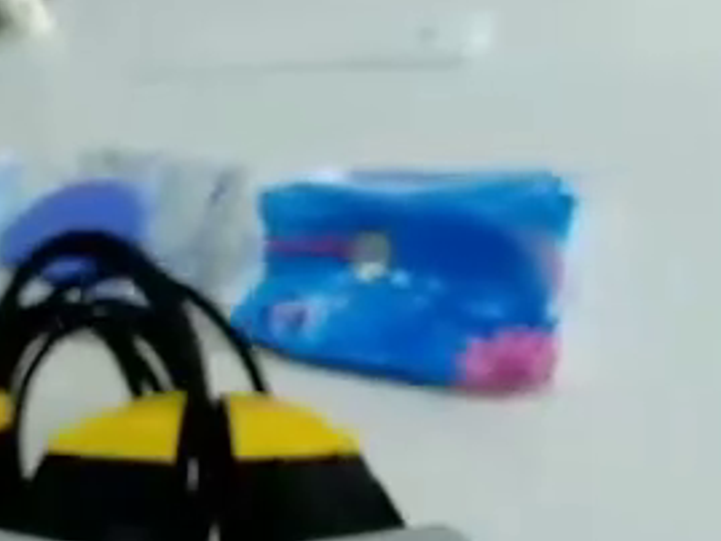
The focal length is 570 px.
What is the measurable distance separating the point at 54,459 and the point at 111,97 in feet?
1.394

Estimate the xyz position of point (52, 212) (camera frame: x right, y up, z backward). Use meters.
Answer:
(-0.183, 0.030, -0.305)

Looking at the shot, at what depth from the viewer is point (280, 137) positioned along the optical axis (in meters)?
0.334

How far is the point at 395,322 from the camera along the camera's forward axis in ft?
0.727

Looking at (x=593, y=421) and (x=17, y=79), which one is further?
(x=17, y=79)

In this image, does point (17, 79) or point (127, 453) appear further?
point (17, 79)

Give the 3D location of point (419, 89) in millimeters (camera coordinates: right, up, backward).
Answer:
(39, 107, -336)

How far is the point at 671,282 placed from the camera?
0.210 meters

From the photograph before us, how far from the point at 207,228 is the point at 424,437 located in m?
0.148

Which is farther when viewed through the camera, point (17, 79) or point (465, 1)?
point (17, 79)

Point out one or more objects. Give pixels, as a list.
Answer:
- cable [113, 295]

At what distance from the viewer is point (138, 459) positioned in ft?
0.267

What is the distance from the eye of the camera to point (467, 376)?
0.200 meters

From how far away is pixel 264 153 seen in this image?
326 millimetres

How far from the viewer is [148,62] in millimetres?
460

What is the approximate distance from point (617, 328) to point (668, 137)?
4.60 inches

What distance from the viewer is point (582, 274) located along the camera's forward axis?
0.225 meters

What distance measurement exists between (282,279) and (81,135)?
0.853 feet
